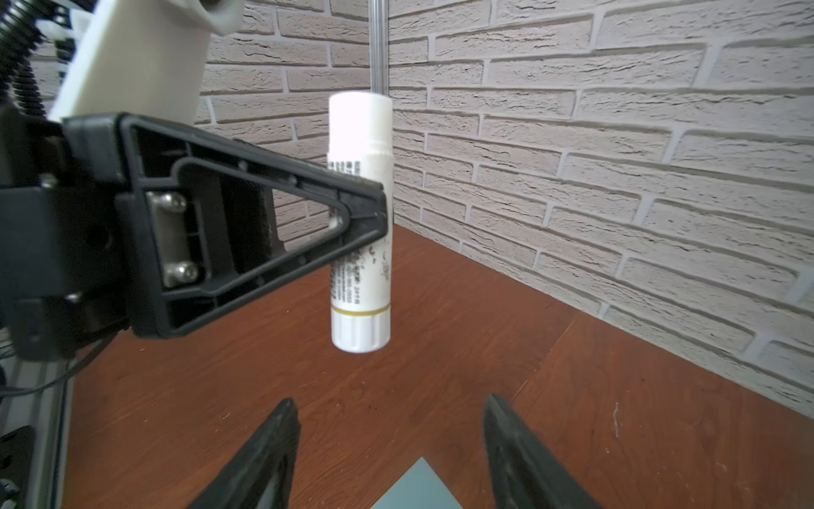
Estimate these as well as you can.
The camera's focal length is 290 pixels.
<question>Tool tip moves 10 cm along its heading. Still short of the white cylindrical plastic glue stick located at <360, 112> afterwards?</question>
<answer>No.</answer>
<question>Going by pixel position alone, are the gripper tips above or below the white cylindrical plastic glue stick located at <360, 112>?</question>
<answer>Below.</answer>
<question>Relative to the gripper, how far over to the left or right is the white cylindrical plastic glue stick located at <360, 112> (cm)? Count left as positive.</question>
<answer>0.8</answer>
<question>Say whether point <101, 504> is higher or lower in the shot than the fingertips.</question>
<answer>Lower.</answer>
